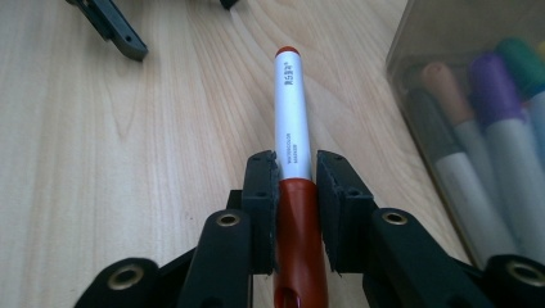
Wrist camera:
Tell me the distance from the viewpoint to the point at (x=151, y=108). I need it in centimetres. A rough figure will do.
17 cm

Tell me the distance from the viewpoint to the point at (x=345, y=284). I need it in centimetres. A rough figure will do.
12 cm

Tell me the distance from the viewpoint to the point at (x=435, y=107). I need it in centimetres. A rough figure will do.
15 cm

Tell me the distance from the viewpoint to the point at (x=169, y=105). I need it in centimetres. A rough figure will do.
17 cm

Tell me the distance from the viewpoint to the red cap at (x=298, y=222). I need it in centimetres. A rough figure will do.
9 cm

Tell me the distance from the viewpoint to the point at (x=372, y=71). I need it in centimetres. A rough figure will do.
19 cm

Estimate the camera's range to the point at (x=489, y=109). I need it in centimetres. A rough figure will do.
14 cm

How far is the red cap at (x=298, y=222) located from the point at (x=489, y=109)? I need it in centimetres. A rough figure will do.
12 cm

